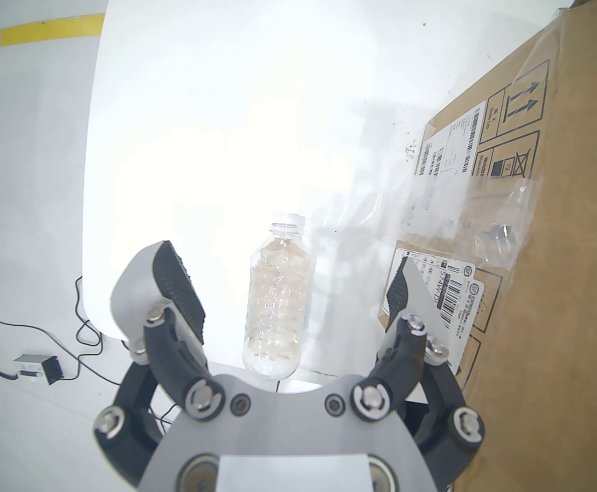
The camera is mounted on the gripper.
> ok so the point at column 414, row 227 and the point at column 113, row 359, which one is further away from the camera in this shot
the point at column 113, row 359
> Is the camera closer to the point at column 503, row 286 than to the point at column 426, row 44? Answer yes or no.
yes
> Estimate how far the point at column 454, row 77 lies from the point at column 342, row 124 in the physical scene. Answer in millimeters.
137 mm
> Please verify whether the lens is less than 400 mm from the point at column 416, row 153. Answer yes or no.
yes
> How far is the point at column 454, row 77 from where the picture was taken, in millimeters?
232 mm
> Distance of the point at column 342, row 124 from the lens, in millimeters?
249 mm
